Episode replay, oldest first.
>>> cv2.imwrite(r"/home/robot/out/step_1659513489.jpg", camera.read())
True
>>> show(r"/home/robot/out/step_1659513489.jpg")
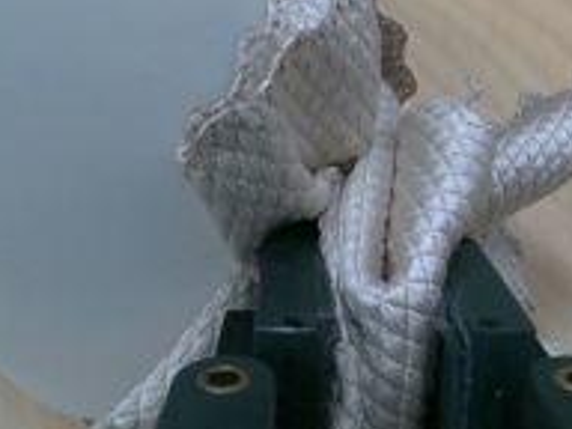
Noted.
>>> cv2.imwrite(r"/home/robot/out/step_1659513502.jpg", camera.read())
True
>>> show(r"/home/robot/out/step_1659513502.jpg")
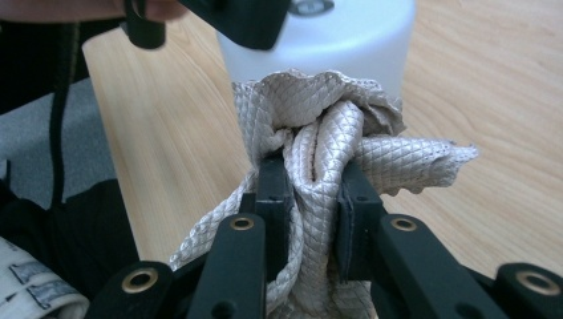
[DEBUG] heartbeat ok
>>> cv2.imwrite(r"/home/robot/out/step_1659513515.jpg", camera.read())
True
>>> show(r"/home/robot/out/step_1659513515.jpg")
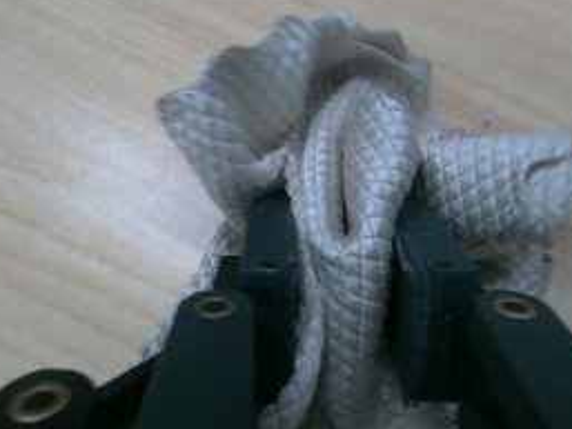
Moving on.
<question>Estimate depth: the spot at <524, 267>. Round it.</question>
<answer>0.09m</answer>
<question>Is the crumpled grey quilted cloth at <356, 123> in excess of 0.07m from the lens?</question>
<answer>yep</answer>
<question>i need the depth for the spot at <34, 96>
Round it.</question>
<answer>0.15m</answer>
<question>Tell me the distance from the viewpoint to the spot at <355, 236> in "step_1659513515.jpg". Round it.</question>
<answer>0.08m</answer>
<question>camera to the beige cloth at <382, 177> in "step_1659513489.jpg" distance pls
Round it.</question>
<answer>0.09m</answer>
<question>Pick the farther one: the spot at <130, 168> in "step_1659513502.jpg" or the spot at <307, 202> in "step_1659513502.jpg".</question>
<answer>the spot at <130, 168> in "step_1659513502.jpg"</answer>
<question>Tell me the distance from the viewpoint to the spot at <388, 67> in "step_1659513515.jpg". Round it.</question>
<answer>0.10m</answer>
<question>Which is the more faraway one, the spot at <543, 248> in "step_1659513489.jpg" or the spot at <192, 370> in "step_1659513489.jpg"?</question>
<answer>the spot at <543, 248> in "step_1659513489.jpg"</answer>
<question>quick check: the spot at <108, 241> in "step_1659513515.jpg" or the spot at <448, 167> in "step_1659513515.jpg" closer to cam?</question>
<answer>the spot at <448, 167> in "step_1659513515.jpg"</answer>
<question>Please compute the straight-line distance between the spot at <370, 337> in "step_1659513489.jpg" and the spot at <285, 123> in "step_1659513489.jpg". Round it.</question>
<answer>0.03m</answer>
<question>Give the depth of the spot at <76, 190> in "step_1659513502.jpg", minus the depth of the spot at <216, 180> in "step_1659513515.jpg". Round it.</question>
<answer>0.96m</answer>
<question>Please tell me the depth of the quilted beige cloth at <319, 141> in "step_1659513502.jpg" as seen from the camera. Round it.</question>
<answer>0.09m</answer>
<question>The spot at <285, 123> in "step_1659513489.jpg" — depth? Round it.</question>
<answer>0.09m</answer>
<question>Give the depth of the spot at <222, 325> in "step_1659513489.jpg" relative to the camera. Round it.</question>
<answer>0.09m</answer>
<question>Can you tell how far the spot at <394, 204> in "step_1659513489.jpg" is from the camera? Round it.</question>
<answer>0.09m</answer>
